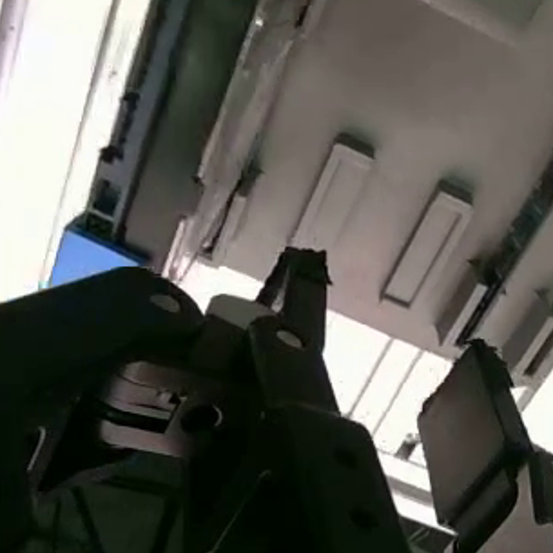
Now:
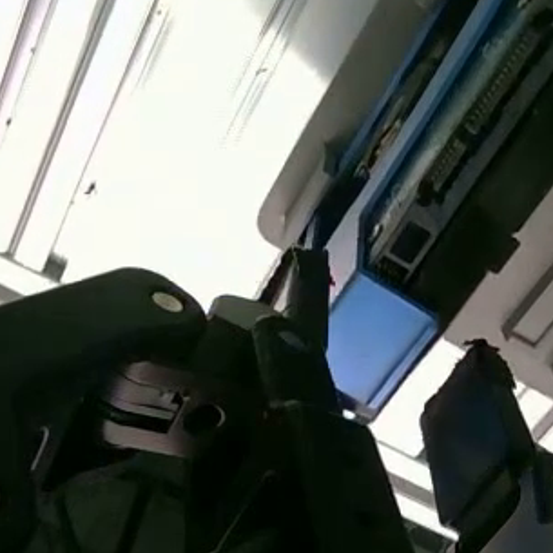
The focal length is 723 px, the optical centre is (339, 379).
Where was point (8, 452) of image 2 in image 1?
on the gripper
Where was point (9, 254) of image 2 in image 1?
out of view
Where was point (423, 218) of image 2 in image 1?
[112, 173]
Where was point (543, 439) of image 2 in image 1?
hidden
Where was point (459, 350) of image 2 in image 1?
[346, 319]
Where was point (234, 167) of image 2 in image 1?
hidden
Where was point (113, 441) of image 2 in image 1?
on the gripper
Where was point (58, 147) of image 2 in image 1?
out of view
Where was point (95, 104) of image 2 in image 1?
out of view
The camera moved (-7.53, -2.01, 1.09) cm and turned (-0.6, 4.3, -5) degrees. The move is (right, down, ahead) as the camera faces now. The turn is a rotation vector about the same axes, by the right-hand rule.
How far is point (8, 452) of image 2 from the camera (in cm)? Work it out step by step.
In image 1: it moves with the camera, so can't triangulate
Depth by eye ≈ 7.0 cm
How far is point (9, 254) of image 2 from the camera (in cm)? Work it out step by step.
In image 1: out of view, so can't triangulate
Depth by eye ≈ 31.4 cm
